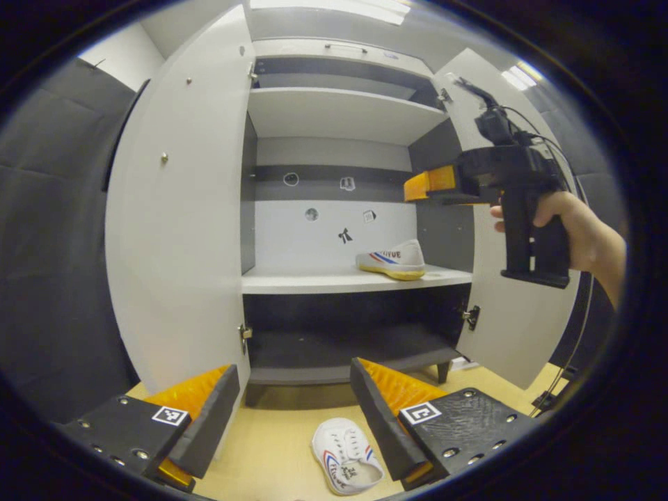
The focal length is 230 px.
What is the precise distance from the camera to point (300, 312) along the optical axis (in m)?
0.601

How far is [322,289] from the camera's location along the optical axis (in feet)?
1.095

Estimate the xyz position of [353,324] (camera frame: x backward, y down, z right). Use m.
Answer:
(-0.602, 0.238, 0.061)

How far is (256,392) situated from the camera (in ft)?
1.119

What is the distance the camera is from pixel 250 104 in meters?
0.389

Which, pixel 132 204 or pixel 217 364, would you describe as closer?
pixel 132 204

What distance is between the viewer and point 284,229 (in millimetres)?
577

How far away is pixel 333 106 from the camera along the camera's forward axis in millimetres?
437

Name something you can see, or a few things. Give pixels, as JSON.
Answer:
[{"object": "wooden floor", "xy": [274, 431]}]

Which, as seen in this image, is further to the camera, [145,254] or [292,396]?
[292,396]

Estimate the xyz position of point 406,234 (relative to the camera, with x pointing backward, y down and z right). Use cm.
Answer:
(-65.5, -5.3, 22.4)

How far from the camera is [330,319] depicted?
2.036 ft

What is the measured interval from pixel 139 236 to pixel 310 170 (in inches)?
21.40

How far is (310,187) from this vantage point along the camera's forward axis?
583 millimetres

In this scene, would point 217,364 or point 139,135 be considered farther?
point 217,364

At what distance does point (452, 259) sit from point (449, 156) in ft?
0.957

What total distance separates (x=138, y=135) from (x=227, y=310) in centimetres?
24.8

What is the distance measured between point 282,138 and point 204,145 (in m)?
0.453
